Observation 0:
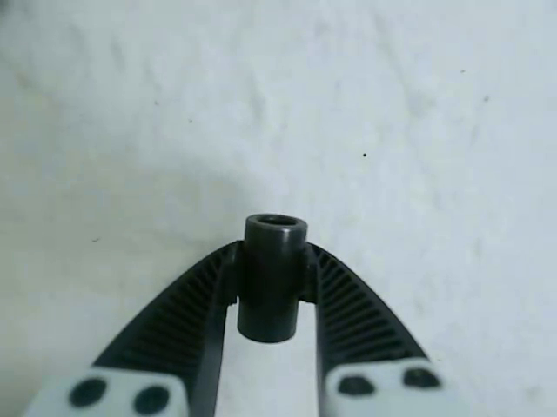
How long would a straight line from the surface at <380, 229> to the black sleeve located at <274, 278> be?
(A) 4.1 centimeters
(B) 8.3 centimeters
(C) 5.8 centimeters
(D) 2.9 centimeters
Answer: (C)
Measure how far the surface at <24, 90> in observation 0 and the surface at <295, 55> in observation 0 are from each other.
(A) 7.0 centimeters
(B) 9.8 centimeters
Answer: (B)
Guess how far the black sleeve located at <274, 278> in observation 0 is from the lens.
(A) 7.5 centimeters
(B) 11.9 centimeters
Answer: (B)
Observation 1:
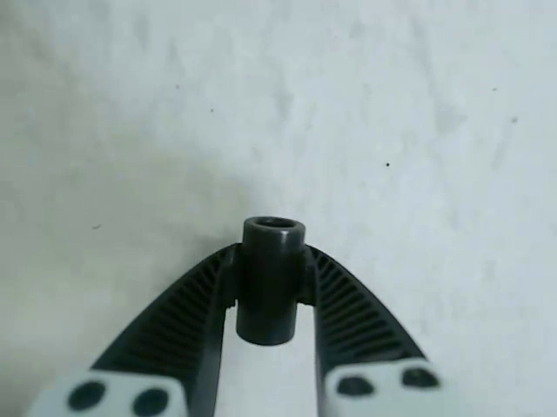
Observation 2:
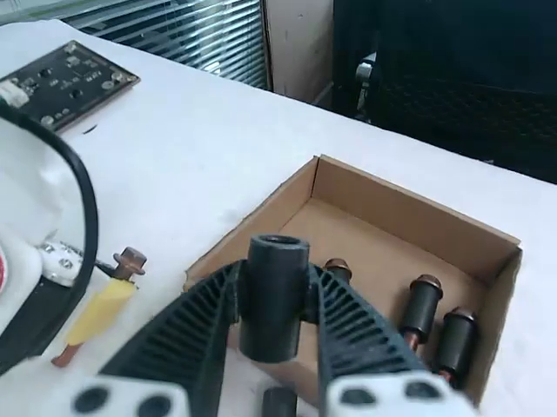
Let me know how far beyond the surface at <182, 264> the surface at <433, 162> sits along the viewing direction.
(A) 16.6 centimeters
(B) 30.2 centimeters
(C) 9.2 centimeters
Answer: (C)
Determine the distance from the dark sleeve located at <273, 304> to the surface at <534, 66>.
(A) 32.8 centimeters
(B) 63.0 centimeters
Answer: (B)
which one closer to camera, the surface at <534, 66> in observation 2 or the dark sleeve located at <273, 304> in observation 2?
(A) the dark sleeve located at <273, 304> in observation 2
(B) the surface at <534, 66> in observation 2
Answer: (A)
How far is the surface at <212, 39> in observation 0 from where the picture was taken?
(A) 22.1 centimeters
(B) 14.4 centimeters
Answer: (B)
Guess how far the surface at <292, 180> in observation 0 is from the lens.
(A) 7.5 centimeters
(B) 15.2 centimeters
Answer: (B)
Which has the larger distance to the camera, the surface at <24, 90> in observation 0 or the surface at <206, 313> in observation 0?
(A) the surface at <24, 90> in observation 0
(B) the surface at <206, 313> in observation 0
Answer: (A)
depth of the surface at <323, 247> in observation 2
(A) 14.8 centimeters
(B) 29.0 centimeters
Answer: (B)
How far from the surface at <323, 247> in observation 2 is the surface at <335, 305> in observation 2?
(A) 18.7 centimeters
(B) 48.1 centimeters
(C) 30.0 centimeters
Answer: (A)
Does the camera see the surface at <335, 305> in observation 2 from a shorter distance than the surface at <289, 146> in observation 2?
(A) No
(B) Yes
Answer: (B)
